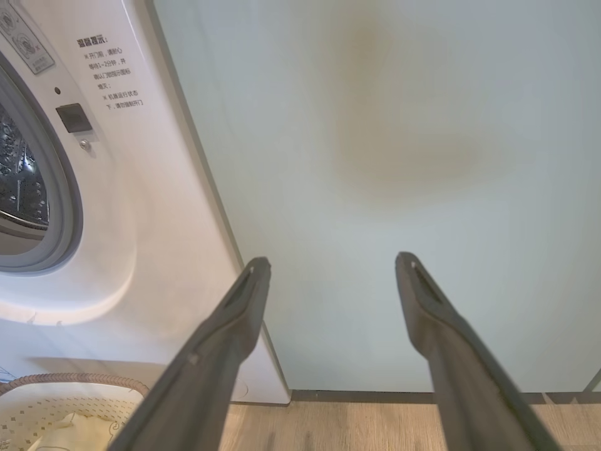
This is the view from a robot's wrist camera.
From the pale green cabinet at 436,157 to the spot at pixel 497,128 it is 4.4cm.
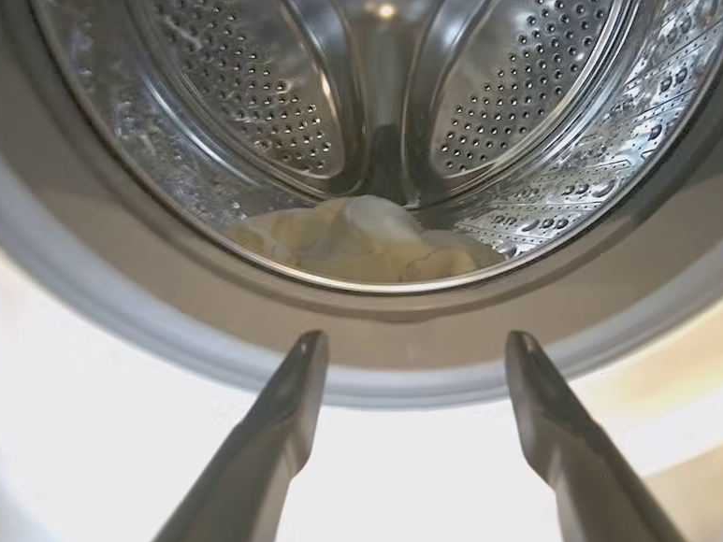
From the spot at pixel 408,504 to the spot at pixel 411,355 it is 10.5cm.
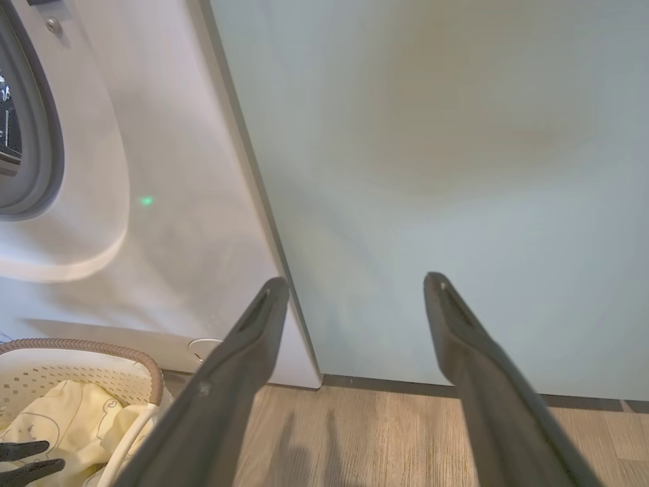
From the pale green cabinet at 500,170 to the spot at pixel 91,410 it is 54.5cm.
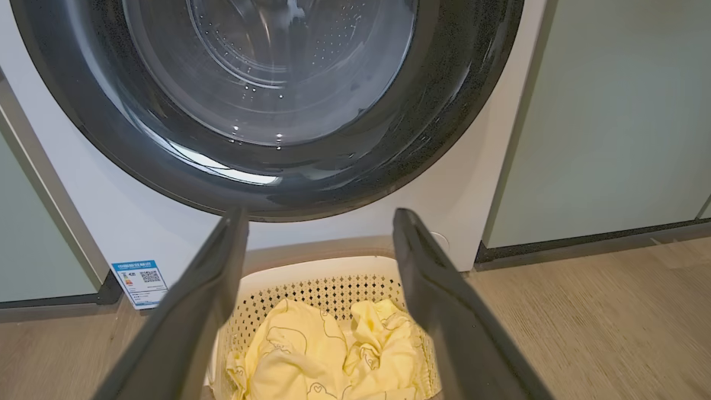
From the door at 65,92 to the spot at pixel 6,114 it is 12.2cm.
